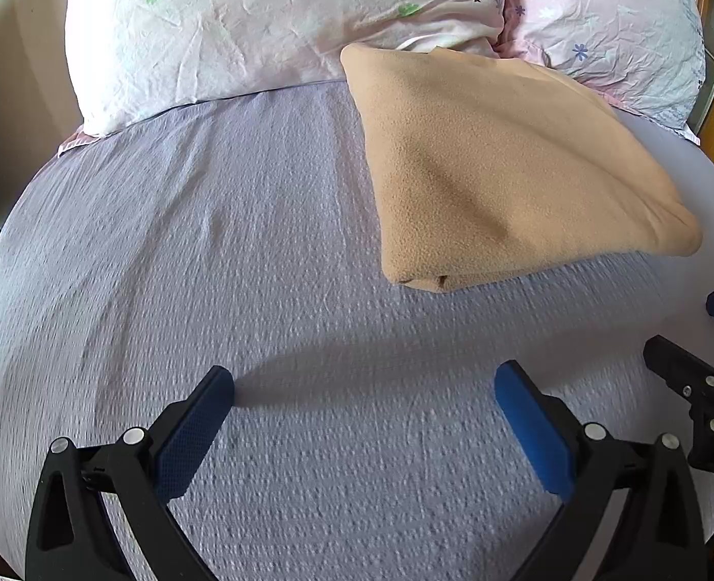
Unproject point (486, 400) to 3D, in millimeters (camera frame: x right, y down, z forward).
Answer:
(47, 40, 103)

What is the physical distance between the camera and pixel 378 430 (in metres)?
0.10

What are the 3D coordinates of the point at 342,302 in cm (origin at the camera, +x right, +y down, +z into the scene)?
(-0.6, 0.5, 12.5)

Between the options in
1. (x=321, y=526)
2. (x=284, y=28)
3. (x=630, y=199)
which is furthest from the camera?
(x=284, y=28)

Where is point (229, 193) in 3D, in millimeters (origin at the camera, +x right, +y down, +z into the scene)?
(-76, -57, 169)

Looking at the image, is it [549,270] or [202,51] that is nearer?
[549,270]

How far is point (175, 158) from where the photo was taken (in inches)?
7.75

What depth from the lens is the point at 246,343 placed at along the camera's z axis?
0.12m

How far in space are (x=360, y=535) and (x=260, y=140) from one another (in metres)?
0.23

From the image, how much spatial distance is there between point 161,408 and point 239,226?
0.10 meters

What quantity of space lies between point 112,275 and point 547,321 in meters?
0.23

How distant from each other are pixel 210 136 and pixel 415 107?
0.17m

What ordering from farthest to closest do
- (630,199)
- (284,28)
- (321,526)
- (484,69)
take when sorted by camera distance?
(284,28), (484,69), (630,199), (321,526)

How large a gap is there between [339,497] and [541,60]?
42.1cm

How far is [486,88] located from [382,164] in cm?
9.6

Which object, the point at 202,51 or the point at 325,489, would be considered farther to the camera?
the point at 202,51

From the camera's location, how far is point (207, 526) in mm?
79

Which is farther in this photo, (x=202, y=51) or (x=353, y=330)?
(x=202, y=51)

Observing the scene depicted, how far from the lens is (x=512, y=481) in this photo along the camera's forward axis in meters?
0.09

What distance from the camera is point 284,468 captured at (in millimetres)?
92

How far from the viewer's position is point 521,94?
149mm

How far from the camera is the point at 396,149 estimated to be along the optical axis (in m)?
0.12

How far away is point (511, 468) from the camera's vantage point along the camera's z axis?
0.09 m
